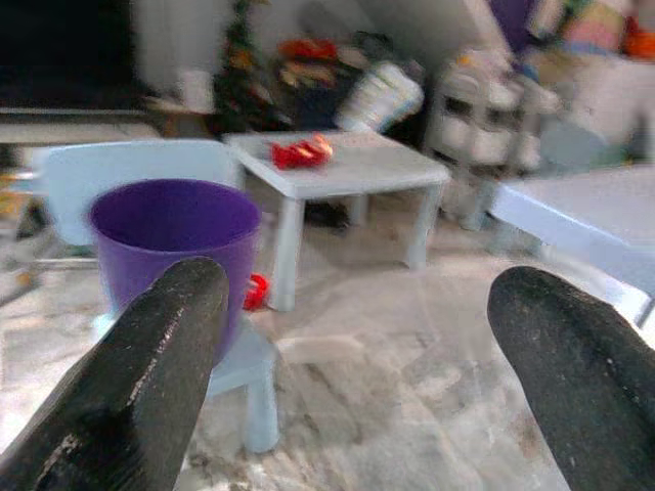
Operator: Along the viewing direction, how far away is the surface at x=52, y=394? I need it in millimetres. Roughly is fine.
Robot: 62 mm
Operator: Along the viewing direction, how far away is the surface at x=150, y=314? I need it in millimetres. Roughly is fine.
Robot: 69 mm
Operator: Along the viewing direction, how far away is the surface at x=561, y=431? I need it in millimetres. Roughly is fine.
Robot: 74 mm
